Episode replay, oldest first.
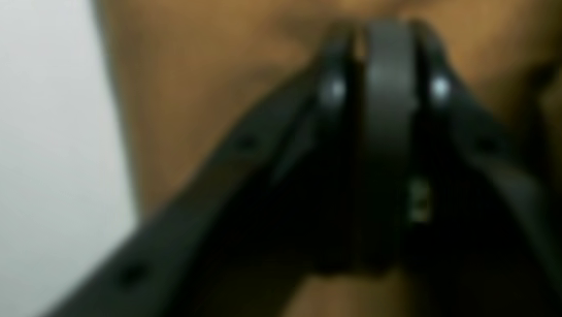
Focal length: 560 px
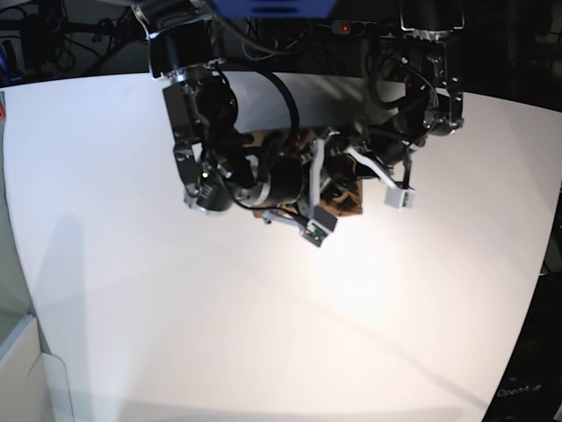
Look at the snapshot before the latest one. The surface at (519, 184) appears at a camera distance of 7.6 cm.
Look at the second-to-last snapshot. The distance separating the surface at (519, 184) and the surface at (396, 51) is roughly 3.3 cm.
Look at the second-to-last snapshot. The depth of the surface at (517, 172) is 7.8 cm.
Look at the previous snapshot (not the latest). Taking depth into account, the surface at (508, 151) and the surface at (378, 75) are 2.5 cm apart.
